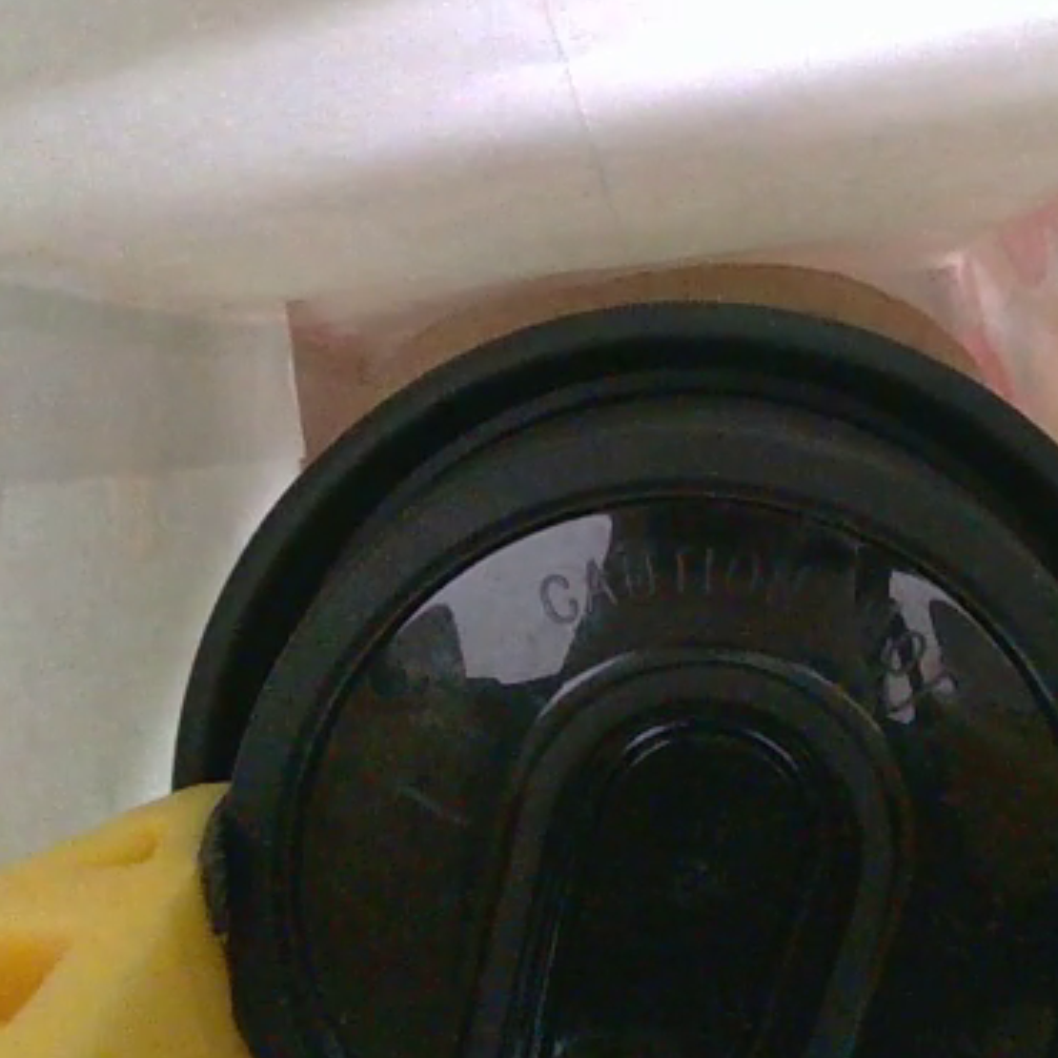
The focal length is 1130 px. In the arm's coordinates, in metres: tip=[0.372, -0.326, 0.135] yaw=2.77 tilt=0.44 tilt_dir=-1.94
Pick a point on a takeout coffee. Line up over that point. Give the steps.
Takeout coffee: at (690, 616)
Spot straight below the gripper: (692, 857)
Gap right in the image ≈ 0.000 m
Gap up in the image ≈ 0.022 m
Image right, in the arm's axes = (cos(yaw), sin(yaw)) = (cos(2.77), sin(2.77)) = (-0.932, 0.363)
Image up, in the arm's axes = (-sin(yaw), cos(yaw)) = (-0.363, -0.932)
Move = gap right · image right + gap up · image up = 0.000 · (-0.932, 0.363) + 0.022 · (-0.363, -0.932) = (-0.008, -0.021) m
New position = tip + move = (0.372, -0.326) + (-0.008, -0.021) = (0.364, -0.347) m
Distance to move = √((-0.008)² + (-0.021)²) = 0.022 m
Lined up before the move (within 0.02 m)? 0.022 ≥ 0.02, so no
